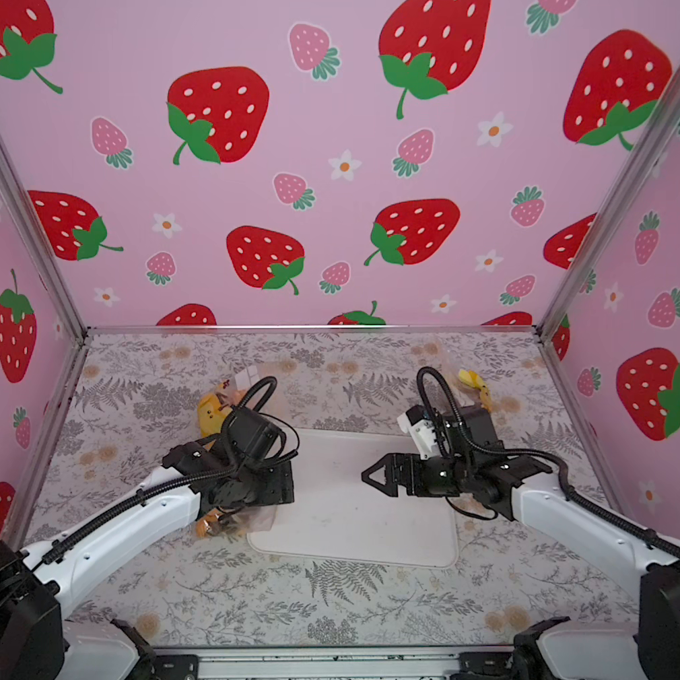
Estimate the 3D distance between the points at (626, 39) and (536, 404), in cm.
67.9
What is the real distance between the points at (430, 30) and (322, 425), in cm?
73.2
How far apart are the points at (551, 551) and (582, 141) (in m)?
0.76
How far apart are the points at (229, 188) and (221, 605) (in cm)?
77.7
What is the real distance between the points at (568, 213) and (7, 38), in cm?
109.0
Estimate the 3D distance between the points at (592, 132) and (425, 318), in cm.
51.1
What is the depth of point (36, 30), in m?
0.78
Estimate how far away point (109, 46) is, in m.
0.80
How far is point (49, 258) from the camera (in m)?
1.08
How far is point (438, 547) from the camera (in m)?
0.89
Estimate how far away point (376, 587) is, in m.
0.85
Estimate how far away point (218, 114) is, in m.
0.88
